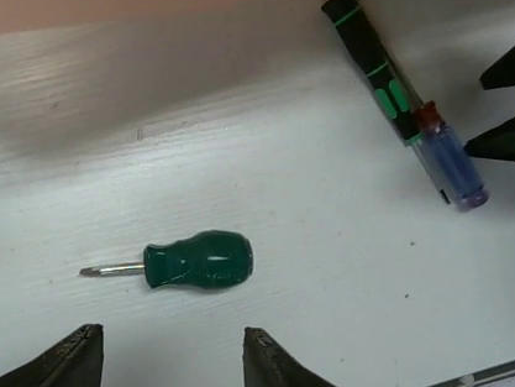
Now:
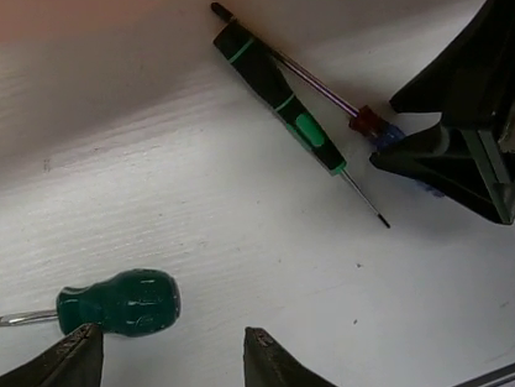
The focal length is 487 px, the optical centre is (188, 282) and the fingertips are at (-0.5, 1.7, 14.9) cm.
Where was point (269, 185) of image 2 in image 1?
[340, 161]
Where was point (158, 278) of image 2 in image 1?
[235, 238]
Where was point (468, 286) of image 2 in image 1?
out of view
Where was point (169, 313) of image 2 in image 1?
[244, 269]
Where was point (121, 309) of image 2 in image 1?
[201, 263]
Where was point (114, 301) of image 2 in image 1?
[195, 255]
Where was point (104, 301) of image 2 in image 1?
[187, 255]
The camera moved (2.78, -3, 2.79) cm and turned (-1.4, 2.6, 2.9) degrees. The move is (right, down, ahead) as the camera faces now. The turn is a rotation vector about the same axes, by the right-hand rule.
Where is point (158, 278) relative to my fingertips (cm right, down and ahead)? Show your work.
Match in image 1: (235, 238)
Lens distortion: small
Corrected for the turn = (235, 238) rotated by (1.4, -2.6, -2.9) degrees = (210, 224)
Disparity in y = 224 - 278 = -54 px
Pixels from centre = 224 - 282 = -58 px
Depth = (focal length × move down - pixels from centre × move ahead) / disparity = (487 × (-3) - (-58) × 2.79) / (-54) = (-1461 - (-161.82)) / (-54) = -1299.18 / (-54) = 24.1 cm
Right of the camera = (x - centre x) × depth / focal length = (158 - 188) × 24.1 / 487 = -1.5 cm
Down from the camera = (y - centre y) × depth / focal length = (278 - 282) × 24.1 / 487 = -0.2 cm
From the fingertips = (right, down, depth) - fingertips = (-1.5, -0.2, 24.1) - (-0.5, 1.7, 14.9) = (-1.0, -1.9, 9.2) cm
Between the fingers? no
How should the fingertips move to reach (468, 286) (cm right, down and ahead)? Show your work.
Match in image 1: out of view, so can't triangulate
Depth by eye ≈ 31.4 cm
Right of the camera ≈ 18.3 cm
Down from the camera ≈ 0.2 cm
From the fingertips = (right, down, depth) - fingertips = (18.3, 0.2, 31.4) - (-0.5, 1.7, 14.9) = (18.8, -1.5, 16.5) cm
Between the fingers? no
